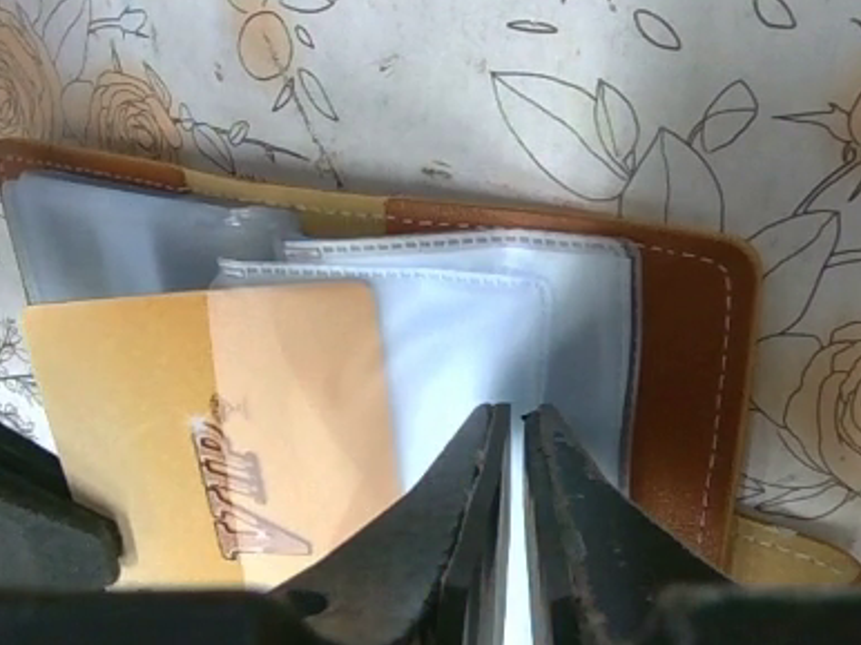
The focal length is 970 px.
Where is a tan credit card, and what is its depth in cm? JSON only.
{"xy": [215, 391], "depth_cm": 15.6}
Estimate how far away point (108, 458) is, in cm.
15.5
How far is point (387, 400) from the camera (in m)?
0.16
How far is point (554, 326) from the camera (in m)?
0.14
